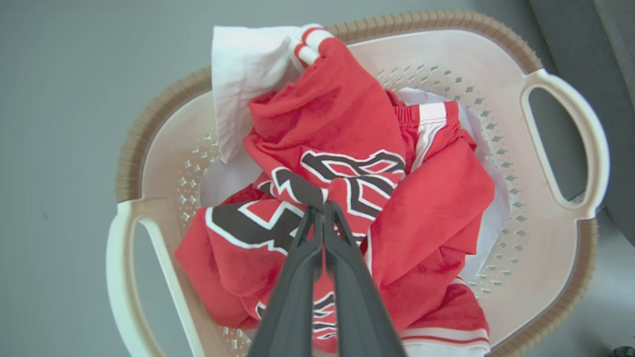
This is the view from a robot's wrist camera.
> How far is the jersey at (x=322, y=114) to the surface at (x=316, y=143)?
1.6 cm
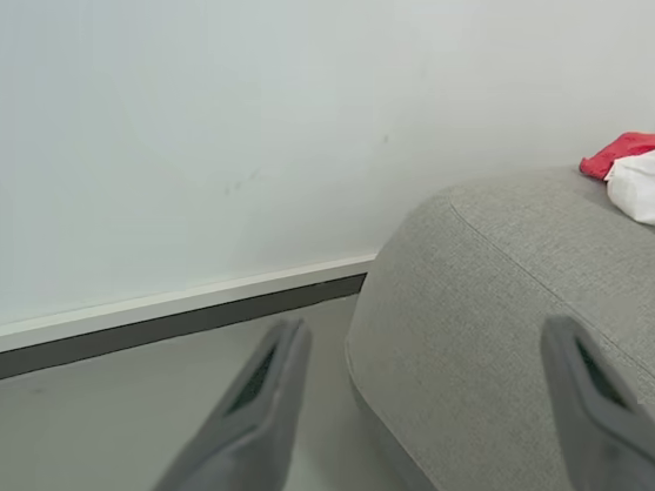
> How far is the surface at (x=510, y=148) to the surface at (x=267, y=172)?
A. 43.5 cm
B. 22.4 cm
A
